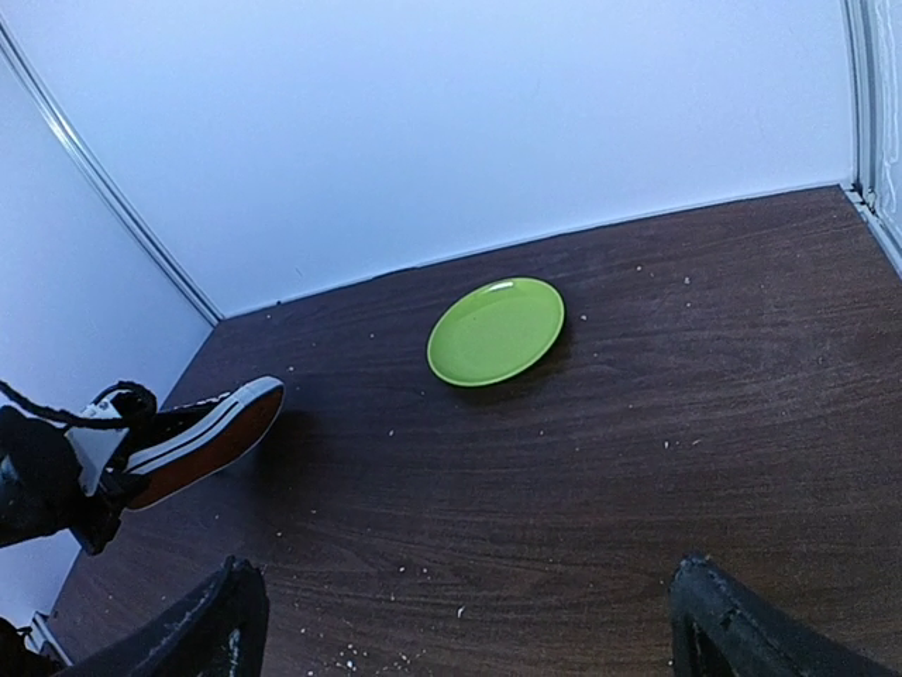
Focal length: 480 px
The estimated width of the green plate is fifteen centimetres.
From the lens, the green plate is about fifty centimetres away.
distance from the green plate near [496, 332] to the shoe near [192, 440] is roughly thirty-four centimetres
